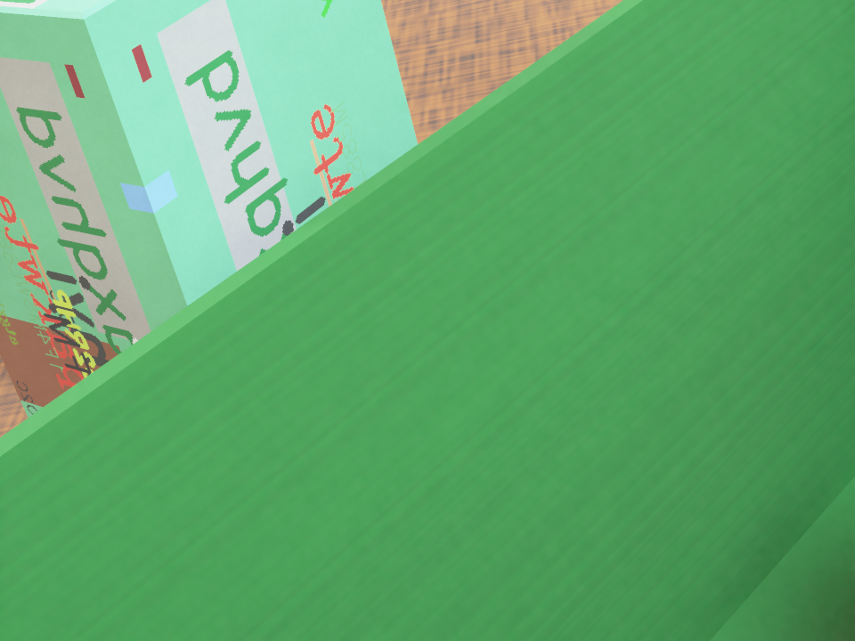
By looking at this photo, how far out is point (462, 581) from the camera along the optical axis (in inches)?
12.87

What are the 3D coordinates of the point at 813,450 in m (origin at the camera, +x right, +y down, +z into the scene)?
(0.102, 0.034, 0.426)

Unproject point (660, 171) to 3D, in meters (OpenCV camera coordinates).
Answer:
(0.050, -0.032, 0.347)

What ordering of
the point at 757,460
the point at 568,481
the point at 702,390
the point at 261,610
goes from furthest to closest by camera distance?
1. the point at 757,460
2. the point at 702,390
3. the point at 568,481
4. the point at 261,610

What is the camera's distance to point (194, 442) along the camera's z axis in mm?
266

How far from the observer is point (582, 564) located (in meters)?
0.36

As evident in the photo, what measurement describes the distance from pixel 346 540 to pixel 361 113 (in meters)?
0.08

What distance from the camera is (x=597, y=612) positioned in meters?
0.37

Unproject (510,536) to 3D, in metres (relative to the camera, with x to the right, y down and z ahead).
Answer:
(0.017, 0.045, 0.336)

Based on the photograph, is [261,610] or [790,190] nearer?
[261,610]

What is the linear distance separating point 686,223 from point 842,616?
0.379ft

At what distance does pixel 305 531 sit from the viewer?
0.29 metres

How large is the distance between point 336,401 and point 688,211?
4.28 inches

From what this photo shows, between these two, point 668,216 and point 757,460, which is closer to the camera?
point 668,216

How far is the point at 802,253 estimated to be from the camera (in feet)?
1.31

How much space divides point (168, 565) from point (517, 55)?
52.0 cm

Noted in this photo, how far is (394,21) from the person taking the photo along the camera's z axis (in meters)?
0.83

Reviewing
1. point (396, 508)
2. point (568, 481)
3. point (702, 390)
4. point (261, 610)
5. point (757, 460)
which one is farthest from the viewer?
point (757, 460)

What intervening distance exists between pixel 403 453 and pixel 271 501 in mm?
33

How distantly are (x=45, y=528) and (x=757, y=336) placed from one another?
0.663 ft

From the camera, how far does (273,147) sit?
297mm

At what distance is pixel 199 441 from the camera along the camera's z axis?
10.50 inches

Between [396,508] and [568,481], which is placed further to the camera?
[568,481]
